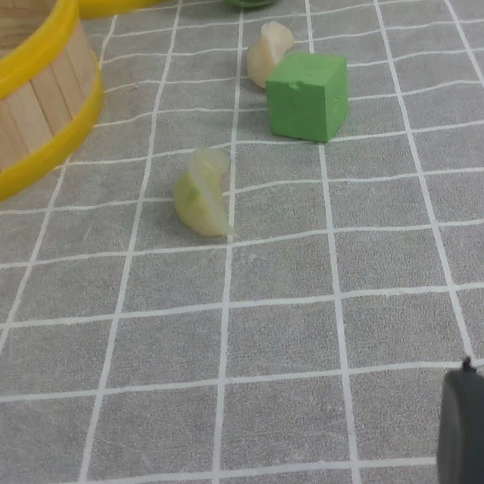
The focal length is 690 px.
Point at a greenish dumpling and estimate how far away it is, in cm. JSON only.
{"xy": [202, 193], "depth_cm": 32.9}
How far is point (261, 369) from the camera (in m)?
0.274
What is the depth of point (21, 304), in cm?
31.8
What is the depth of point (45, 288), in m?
0.323
